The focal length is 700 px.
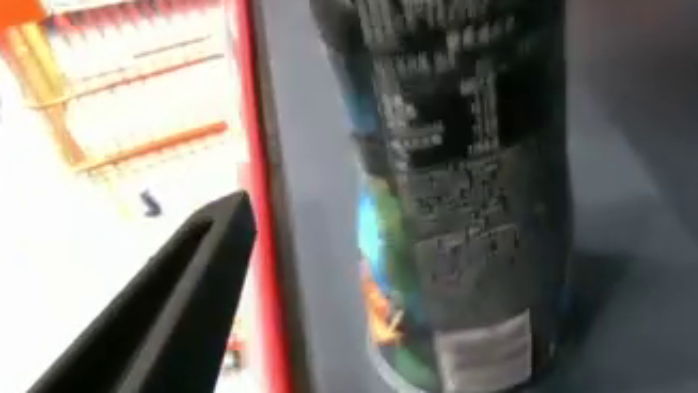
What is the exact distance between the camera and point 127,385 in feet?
0.282

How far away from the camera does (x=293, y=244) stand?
0.245m

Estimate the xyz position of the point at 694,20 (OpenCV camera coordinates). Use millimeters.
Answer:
(153, -79, 295)

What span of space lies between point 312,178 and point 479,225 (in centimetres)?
12.2

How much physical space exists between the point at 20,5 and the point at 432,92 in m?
0.786

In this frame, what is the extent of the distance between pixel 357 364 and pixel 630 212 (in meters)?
0.106

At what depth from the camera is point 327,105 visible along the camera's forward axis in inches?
11.50

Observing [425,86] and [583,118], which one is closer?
[425,86]

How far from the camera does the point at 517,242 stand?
154 millimetres

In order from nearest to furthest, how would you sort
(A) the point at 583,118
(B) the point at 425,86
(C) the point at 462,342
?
(B) the point at 425,86 → (C) the point at 462,342 → (A) the point at 583,118

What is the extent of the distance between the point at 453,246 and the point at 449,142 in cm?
2.7

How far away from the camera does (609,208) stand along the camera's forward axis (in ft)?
0.770

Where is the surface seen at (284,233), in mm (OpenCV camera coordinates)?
(-20, 13, 248)

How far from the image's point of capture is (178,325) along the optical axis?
0.315 ft

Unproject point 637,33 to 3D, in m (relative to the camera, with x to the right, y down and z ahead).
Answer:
(0.127, -0.072, 0.298)

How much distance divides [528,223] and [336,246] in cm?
10.0

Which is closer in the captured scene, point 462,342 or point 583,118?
point 462,342

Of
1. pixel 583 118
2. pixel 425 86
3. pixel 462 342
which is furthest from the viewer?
pixel 583 118

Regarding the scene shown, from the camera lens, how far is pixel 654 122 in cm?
25.7

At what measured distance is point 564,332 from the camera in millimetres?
207

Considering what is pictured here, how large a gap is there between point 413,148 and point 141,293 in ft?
0.194

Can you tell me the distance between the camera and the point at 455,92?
5.07 inches
